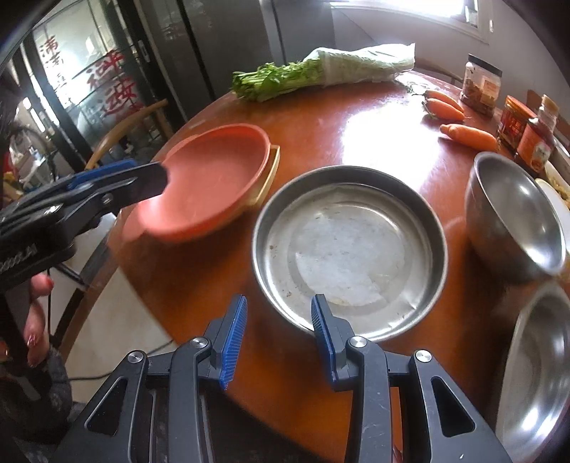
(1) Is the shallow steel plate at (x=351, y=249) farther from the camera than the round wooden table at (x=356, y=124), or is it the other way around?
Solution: Farther: the round wooden table
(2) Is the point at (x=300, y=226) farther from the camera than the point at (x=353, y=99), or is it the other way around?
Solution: Farther: the point at (x=353, y=99)
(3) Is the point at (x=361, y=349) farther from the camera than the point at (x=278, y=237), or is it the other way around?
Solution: Farther: the point at (x=278, y=237)
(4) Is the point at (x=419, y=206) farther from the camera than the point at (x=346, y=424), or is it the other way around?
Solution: Farther: the point at (x=419, y=206)
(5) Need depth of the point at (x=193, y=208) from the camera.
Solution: Around 18.8 centimetres.
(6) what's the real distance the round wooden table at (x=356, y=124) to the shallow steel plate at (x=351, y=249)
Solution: About 19.6 centimetres, straight-line.
